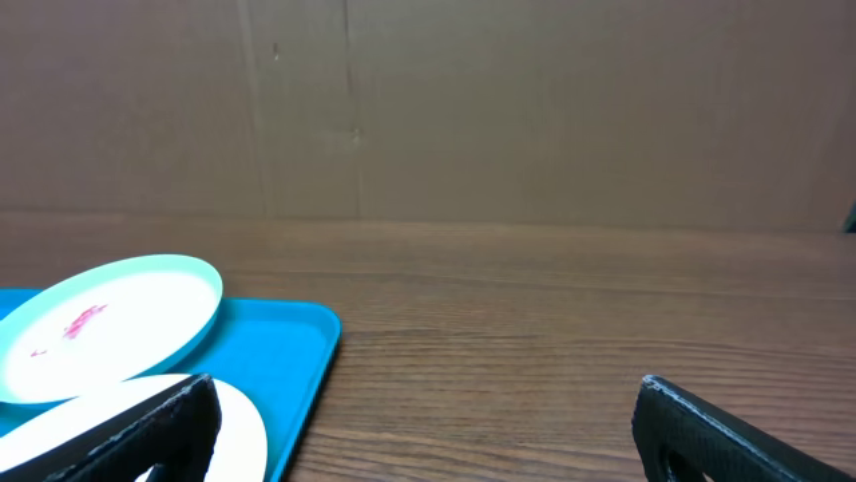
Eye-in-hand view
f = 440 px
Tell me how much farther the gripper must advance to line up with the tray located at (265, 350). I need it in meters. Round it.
0.23 meters
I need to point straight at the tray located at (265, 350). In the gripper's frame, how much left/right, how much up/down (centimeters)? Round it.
left by 14 centimeters, down by 17 centimeters
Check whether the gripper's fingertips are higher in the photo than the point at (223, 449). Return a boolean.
true
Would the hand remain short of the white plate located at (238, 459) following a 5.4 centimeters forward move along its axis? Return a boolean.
true
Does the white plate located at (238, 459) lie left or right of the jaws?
left
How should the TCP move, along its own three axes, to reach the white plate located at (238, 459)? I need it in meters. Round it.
left by 0.12 meters, down by 0.17 meters, forward by 0.12 meters
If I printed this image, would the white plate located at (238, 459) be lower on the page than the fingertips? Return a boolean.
true
